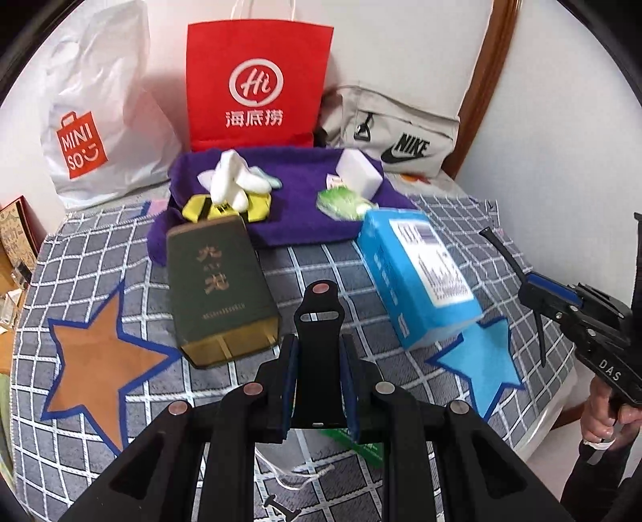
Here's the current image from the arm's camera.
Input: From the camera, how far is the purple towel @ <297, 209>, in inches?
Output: Around 13.2 inches.
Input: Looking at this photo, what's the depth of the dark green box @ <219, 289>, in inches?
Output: Roughly 6.8 inches from the viewpoint.
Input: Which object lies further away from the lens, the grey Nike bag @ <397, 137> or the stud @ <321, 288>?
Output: It's the grey Nike bag.
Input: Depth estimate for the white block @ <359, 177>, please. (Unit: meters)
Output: It's roughly 0.354 meters from the lens.
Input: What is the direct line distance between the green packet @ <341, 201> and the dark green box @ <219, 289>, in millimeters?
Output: Around 215 millimeters, point to point.
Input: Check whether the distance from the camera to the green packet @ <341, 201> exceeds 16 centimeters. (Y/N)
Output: Y
